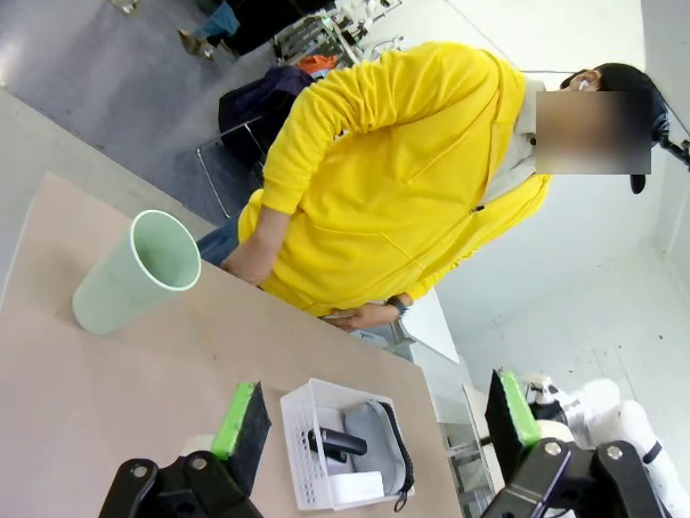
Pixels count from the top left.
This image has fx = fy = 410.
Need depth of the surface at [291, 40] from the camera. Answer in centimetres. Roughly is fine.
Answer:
Approx. 471 cm.
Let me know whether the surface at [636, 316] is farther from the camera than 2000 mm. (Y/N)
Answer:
Y.
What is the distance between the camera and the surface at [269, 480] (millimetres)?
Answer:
Approx. 541 mm.
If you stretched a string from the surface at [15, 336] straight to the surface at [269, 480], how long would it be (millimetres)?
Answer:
Approx. 403 mm.
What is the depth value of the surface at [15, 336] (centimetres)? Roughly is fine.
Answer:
Approx. 33 cm.
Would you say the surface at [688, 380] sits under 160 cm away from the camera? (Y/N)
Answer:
N.
